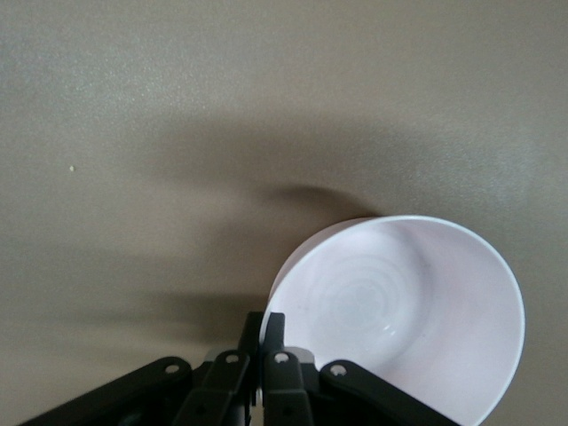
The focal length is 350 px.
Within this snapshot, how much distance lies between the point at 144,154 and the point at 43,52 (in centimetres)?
5.3

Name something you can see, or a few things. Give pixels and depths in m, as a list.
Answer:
- bowl [409, 310]: 0.173 m

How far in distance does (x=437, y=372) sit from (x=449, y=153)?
0.105 m

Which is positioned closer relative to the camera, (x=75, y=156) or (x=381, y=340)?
(x=75, y=156)

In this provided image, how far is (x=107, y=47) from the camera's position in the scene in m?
0.136

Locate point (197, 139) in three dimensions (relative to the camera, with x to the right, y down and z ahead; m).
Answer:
(-0.039, -0.033, 0.149)

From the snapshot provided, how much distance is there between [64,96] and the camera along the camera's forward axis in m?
0.138

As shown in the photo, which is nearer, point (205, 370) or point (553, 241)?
point (205, 370)

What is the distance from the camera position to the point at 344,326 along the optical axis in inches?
6.86

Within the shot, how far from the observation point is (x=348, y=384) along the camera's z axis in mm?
105

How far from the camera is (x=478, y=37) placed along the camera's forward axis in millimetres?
154

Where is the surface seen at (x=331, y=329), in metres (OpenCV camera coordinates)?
(0.023, 0.057, 0.174)

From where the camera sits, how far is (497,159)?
0.553 ft

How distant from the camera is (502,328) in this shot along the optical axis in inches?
5.67

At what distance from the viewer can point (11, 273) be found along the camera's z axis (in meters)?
0.152

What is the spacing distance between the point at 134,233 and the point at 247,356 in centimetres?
7.6

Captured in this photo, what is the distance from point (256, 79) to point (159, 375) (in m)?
0.119

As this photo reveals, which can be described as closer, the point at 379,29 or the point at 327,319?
the point at 379,29
